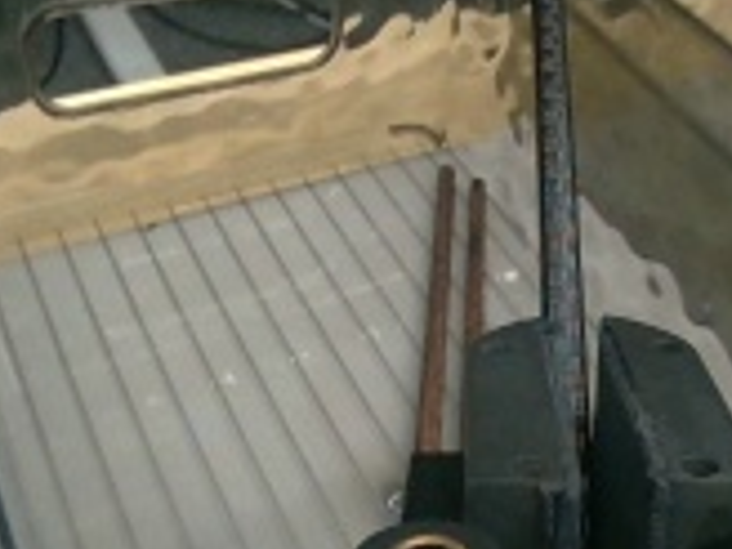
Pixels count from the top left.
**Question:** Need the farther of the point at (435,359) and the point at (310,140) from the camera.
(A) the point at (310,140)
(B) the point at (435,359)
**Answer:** (A)

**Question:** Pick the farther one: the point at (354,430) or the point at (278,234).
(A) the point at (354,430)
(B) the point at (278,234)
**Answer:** (B)

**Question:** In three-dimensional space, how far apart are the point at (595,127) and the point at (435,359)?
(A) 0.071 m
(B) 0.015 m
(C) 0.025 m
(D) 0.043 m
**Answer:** (A)

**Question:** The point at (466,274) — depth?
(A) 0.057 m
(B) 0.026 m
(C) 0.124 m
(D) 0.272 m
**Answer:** (D)

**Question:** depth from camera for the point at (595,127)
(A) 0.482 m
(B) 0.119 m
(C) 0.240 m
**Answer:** (C)

